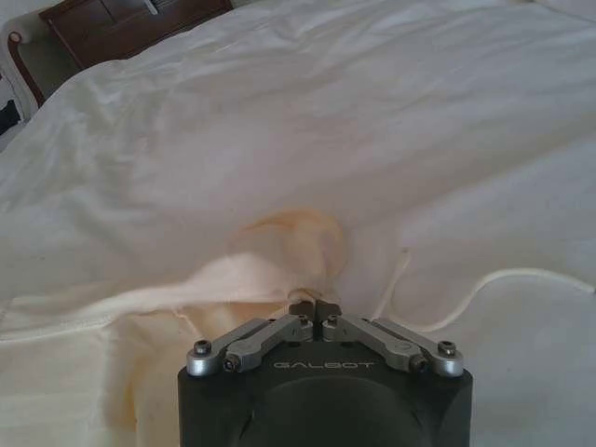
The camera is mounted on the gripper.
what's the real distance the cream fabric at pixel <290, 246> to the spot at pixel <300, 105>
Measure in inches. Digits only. 9.7
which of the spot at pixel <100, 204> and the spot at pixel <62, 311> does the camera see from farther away spot at pixel <100, 204>
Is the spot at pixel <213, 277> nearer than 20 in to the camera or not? yes
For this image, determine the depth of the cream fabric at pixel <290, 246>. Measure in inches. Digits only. 9.7
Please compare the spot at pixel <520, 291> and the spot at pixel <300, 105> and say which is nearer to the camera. spot at pixel <520, 291>
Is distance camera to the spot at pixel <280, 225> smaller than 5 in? no
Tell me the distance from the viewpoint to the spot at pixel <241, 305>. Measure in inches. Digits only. 9.2
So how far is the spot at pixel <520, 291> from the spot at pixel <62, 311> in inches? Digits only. 11.7
